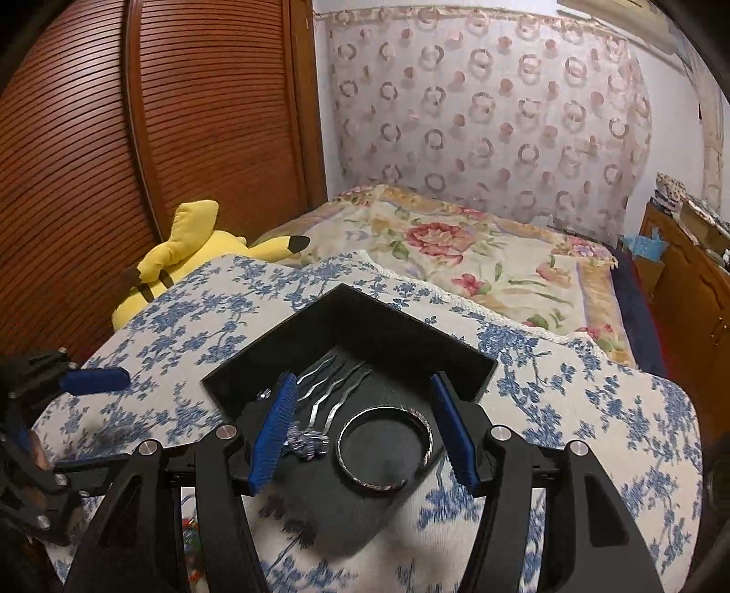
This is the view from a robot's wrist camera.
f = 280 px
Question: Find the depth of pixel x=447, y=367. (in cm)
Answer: 16.9 cm.

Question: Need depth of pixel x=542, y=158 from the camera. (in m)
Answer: 1.354 m.

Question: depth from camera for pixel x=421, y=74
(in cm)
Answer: 136.6 cm.

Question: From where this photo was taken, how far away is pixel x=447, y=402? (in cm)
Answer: 9.5 cm.

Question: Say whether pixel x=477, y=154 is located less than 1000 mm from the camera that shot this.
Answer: No.

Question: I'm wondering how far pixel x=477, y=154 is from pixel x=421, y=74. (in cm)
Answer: 68.3 cm.

